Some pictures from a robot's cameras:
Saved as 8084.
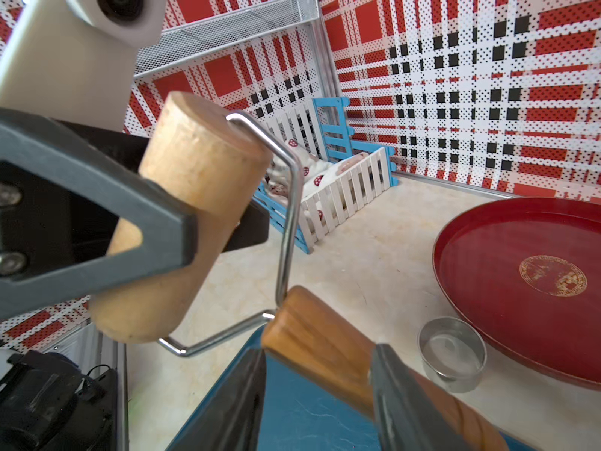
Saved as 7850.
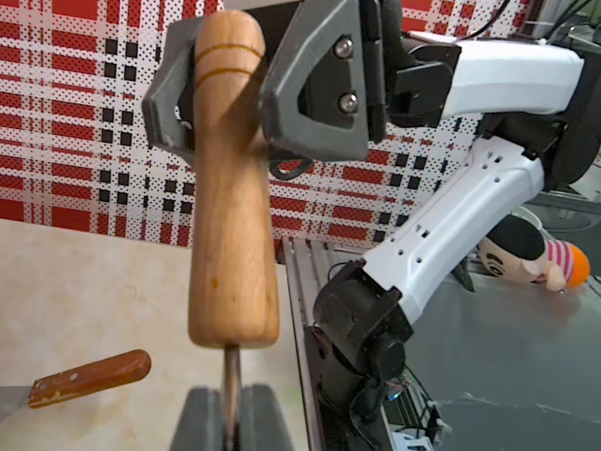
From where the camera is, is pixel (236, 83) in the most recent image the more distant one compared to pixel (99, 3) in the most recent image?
no
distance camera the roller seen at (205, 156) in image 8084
The roller seen at (205, 156) in image 8084 appears at a camera distance of 82 mm.
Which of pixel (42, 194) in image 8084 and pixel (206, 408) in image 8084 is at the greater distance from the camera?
From the camera's viewpoint, the farther of pixel (42, 194) in image 8084 and pixel (206, 408) in image 8084 is pixel (42, 194) in image 8084.
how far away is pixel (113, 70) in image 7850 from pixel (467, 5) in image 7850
The actual distance between pixel (467, 5) in image 7850 and pixel (113, 70) in image 7850 is close to 537 mm.
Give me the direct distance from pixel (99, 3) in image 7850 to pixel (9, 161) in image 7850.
The real-world distance between pixel (99, 3) in image 7850 and pixel (9, 161) in image 7850 is approximately 295 mm.
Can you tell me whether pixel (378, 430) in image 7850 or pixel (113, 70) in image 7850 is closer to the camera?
Between pixel (378, 430) in image 7850 and pixel (113, 70) in image 7850, the lens is nearest to pixel (378, 430) in image 7850.
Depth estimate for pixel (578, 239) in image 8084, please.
The z-distance from the camera to pixel (578, 239) in image 8084 is 363 mm.
